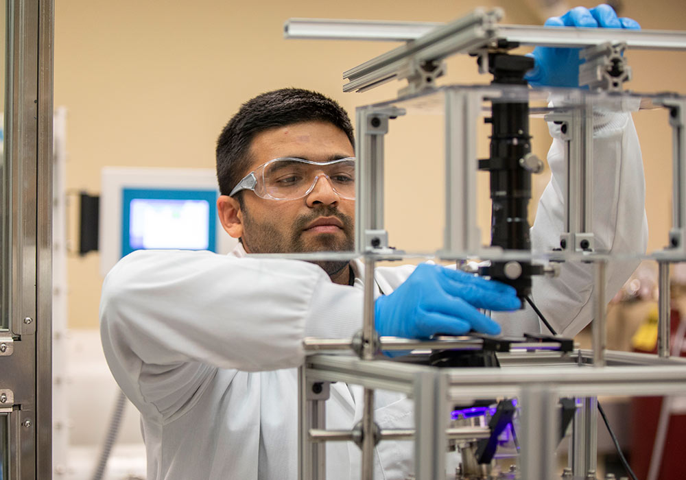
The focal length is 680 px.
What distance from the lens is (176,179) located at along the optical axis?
251cm

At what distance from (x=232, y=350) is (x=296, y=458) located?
17.4 inches

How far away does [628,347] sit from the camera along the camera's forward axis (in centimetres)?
346

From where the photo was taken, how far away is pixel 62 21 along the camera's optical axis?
10.1 feet

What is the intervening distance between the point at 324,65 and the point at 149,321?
2.60 m

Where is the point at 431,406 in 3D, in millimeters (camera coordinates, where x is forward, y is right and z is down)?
(675, 88, 166)

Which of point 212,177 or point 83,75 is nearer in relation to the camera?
point 212,177

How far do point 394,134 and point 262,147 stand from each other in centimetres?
64

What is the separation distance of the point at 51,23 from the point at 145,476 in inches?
63.4

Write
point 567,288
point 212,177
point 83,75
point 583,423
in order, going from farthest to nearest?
point 83,75 > point 212,177 > point 567,288 > point 583,423

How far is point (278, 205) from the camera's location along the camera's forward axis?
1419mm

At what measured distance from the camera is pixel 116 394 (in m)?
2.46

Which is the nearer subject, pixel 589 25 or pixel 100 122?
pixel 589 25

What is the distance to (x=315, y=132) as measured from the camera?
1464mm

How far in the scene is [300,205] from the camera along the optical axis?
4.57 ft

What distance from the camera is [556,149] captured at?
3.70 feet

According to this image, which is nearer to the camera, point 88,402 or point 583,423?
point 583,423

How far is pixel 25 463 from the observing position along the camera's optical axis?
1447 millimetres

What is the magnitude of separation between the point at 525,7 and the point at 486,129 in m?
3.06

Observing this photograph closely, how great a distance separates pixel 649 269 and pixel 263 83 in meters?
2.19

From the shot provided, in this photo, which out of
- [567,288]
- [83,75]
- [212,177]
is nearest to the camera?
[567,288]

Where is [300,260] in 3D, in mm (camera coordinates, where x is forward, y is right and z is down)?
(996, -63, 30)

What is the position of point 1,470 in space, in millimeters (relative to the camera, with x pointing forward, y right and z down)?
(1455, -736, 495)
